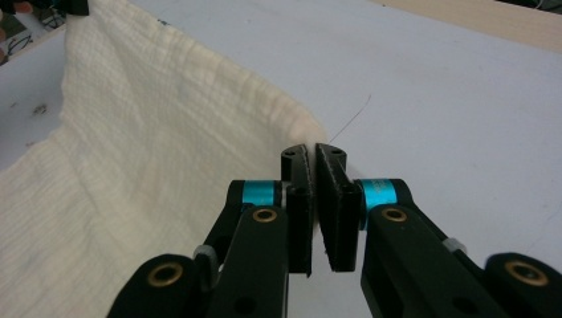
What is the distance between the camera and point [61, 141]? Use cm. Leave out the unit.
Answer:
28.9
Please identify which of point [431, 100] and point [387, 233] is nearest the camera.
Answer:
point [387, 233]
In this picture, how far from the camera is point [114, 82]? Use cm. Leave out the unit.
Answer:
24.7
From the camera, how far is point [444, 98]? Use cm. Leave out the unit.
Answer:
21.2
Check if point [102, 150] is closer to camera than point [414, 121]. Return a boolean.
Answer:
false
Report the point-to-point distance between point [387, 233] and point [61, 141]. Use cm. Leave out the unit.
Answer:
33.5
